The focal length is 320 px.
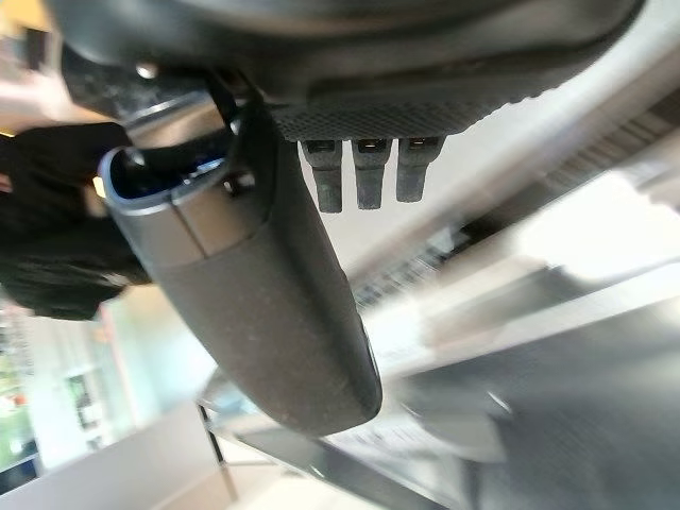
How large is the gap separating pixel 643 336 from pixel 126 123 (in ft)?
0.665

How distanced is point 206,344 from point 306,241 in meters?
0.036

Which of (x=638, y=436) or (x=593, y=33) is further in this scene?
(x=638, y=436)

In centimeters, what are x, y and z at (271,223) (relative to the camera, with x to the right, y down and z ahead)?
(-1.2, -0.8, 5.8)

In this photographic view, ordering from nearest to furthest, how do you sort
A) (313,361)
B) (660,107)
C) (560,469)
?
(313,361) → (660,107) → (560,469)

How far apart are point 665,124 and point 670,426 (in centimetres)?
13.4

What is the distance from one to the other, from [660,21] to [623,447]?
19.1 cm

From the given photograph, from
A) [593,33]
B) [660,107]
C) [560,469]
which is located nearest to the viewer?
[593,33]

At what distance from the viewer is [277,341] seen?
7.4 cm

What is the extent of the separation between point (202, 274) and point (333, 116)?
4.2 cm

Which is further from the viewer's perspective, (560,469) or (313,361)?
(560,469)

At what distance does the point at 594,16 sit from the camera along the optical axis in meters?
0.048

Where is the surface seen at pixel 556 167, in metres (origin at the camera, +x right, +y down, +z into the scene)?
(0.104, -0.047, 0.154)

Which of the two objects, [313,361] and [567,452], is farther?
[567,452]

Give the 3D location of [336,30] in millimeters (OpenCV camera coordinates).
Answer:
(0, -34, 47)

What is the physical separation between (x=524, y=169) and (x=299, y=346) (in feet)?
0.494

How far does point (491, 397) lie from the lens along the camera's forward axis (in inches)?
7.67

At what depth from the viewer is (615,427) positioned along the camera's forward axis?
0.521 feet

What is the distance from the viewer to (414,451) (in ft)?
0.809

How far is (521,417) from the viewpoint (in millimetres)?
186

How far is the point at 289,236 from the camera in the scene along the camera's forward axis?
0.062 m

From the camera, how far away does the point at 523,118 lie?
0.521 ft

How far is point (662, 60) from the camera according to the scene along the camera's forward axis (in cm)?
12.4
